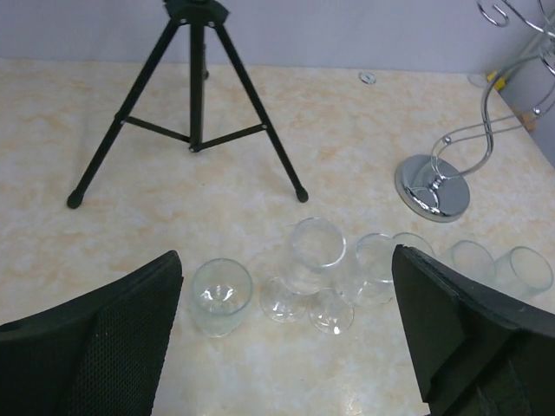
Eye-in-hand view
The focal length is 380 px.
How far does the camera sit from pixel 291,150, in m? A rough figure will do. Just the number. 0.69
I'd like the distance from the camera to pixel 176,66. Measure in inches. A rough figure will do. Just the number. 30
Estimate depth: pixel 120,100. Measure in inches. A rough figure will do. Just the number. 27
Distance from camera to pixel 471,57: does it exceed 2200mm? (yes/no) no
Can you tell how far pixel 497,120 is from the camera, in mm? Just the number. 866
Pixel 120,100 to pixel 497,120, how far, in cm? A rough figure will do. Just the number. 83
